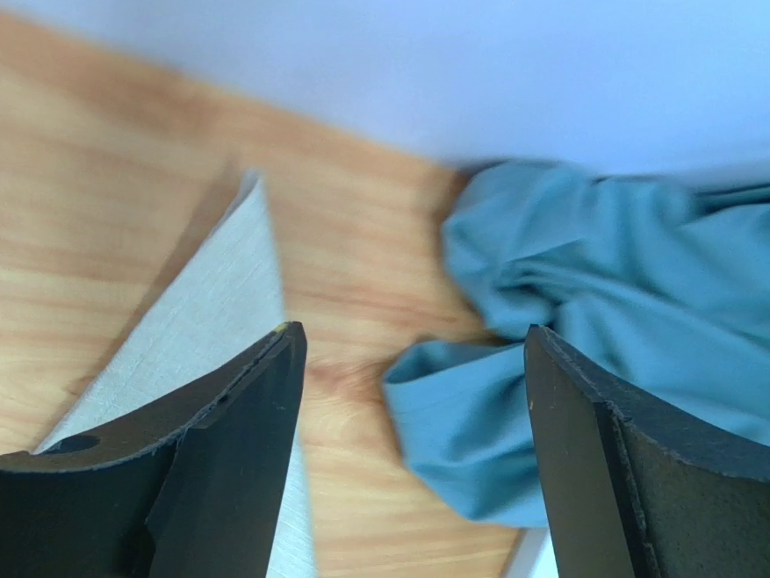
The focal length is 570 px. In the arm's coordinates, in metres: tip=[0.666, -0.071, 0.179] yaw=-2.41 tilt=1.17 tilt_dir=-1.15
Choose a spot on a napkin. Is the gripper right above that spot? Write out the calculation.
Napkin: at (204, 314)
Spot straight below the gripper: (231, 357)
Offset right in the image ≈ -0.016 m
Offset up in the image ≈ 0.018 m
Image right, in the arm's axes = (cos(yaw), sin(yaw)) = (cos(-2.41), sin(-2.41)) = (-0.744, -0.668)
Image up, in the arm's axes = (-sin(yaw), cos(yaw)) = (0.668, -0.744)
Move = offset right × image right + offset up × image up = -0.016 × (-0.744, -0.668) + 0.018 × (0.668, -0.744) = (0.024, -0.003) m
Target = tip + move = (0.666, -0.071) + (0.024, -0.003) = (0.690, -0.074) m
Distance to move = √(0.024² + (-0.003)²) = 0.024 m
Lined up (within 0.02 m)? 0.024 ≥ 0.02, so no
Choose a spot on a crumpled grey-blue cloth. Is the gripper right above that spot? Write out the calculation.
Crumpled grey-blue cloth: at (705, 288)
Spot straight below the gripper: (231, 357)
Offset right in the image ≈ 0.253 m
Offset up in the image ≈ 0.046 m
Image right, in the arm's axes = (cos(yaw), sin(yaw)) = (cos(-2.41), sin(-2.41)) = (-0.744, -0.668)
Image up, in the arm's axes = (-sin(yaw), cos(yaw)) = (0.668, -0.744)
Move = offset right × image right + offset up × image up = 0.253 × (-0.744, -0.668) + 0.046 × (0.668, -0.744) = (-0.158, -0.203) m
Target = tip + move = (0.666, -0.071) + (-0.158, -0.203) = (0.508, -0.274) m
Distance to move = √((-0.158)² + (-0.203)²) = 0.257 m
Lined up (within 0.02 m)? 0.257 ≥ 0.02, so no
